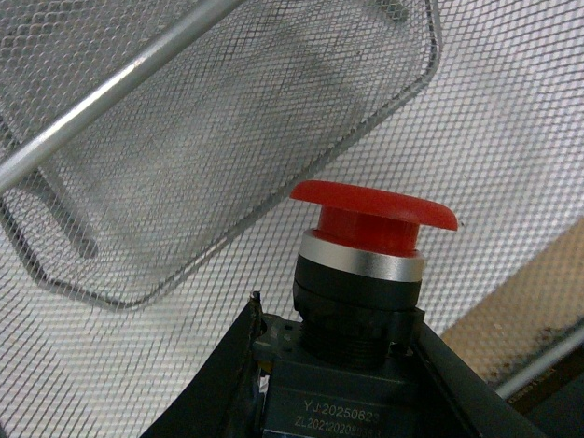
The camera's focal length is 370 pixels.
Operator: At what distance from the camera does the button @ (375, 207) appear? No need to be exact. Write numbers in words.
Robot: Seven centimetres.
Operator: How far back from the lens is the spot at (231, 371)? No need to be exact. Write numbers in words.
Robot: Seven centimetres.
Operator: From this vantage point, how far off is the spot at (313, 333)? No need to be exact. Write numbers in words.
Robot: Eight centimetres.
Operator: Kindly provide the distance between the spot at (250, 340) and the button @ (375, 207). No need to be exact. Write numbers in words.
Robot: Four centimetres.
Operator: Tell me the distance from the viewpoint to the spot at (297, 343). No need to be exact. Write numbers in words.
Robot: Eight centimetres.
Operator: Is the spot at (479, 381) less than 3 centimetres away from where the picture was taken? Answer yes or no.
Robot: No.
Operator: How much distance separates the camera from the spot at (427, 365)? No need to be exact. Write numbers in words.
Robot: Seven centimetres.
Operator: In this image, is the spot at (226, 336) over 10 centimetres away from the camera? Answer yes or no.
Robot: No.
